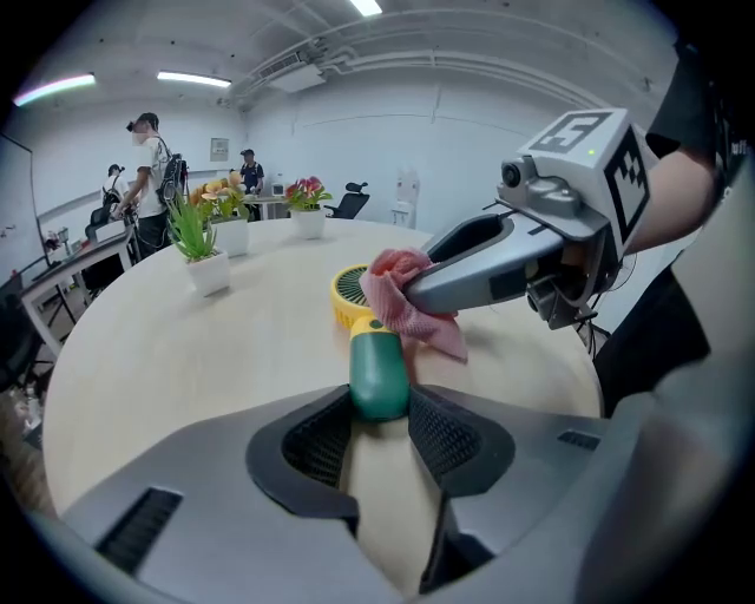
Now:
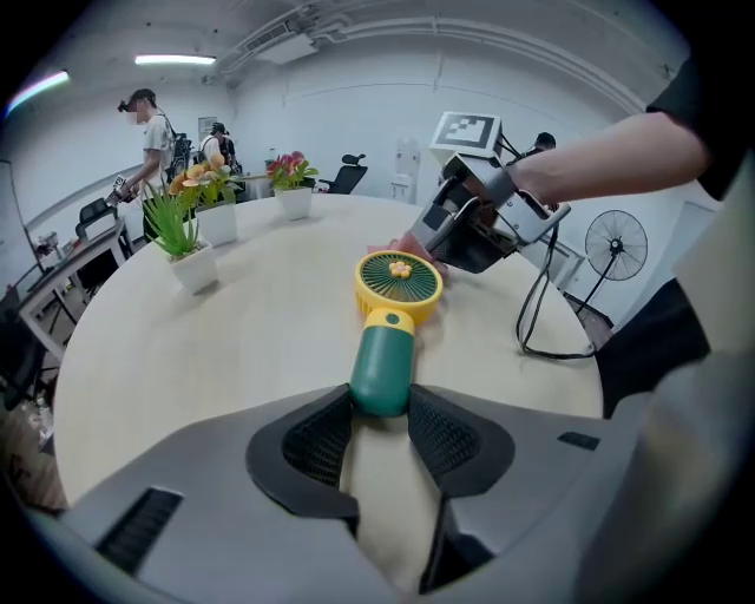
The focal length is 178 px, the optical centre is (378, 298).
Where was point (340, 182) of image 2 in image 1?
[343, 208]
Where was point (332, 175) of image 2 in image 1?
[336, 201]
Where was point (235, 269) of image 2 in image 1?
[246, 278]
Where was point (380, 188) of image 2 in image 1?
[381, 214]
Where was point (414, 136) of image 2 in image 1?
[414, 165]
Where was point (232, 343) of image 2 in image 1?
[243, 341]
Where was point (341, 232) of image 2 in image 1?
[346, 252]
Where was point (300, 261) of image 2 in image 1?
[308, 274]
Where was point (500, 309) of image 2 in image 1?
[497, 319]
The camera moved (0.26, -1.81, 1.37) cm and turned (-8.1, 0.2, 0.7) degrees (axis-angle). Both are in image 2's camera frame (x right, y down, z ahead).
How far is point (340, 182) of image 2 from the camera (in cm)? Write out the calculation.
Same point in image 1: (343, 208)
Lens distortion: too large to triangulate
Estimated depth ≈ 205.2 cm
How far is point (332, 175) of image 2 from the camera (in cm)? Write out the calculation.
Same point in image 1: (336, 201)
Lens distortion: too large to triangulate
Estimated depth ≈ 264.4 cm
